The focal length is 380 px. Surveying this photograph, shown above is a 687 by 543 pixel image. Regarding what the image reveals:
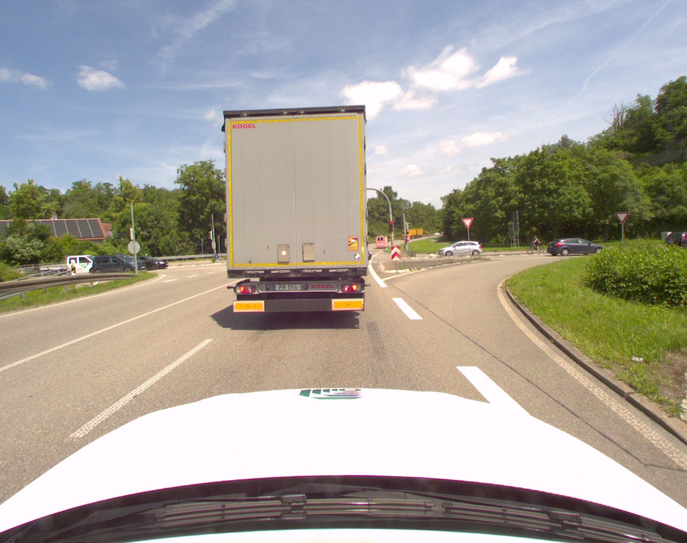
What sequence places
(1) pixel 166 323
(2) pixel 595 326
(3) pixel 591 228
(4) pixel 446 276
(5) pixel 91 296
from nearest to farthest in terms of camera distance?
1. (2) pixel 595 326
2. (1) pixel 166 323
3. (5) pixel 91 296
4. (4) pixel 446 276
5. (3) pixel 591 228

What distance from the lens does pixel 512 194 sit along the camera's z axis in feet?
165

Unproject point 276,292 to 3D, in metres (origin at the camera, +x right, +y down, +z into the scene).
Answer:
(-1.40, 0.40, 7.79)

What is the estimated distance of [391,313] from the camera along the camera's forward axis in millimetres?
8409

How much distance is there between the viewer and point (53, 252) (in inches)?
1924

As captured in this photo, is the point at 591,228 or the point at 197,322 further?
the point at 591,228

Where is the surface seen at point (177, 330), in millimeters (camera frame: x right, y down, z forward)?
(-3156, 1083, 7098)

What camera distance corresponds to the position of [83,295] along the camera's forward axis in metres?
12.9

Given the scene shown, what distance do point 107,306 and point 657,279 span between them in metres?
13.7

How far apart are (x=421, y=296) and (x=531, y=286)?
112 inches

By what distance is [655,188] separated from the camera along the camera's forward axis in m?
61.7

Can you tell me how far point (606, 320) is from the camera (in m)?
6.04

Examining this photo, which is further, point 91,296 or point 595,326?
point 91,296

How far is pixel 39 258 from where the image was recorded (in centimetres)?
4846

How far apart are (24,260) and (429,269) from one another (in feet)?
169

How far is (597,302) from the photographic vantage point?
299 inches

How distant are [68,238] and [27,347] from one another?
5847cm

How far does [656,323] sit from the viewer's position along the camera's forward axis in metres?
5.43

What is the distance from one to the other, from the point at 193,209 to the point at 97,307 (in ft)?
164

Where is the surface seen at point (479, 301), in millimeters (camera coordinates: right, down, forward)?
(3410, 723, 9897)

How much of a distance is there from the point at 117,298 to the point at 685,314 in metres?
14.0

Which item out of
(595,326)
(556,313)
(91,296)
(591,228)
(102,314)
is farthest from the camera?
(591,228)

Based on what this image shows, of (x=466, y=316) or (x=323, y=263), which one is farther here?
(x=466, y=316)
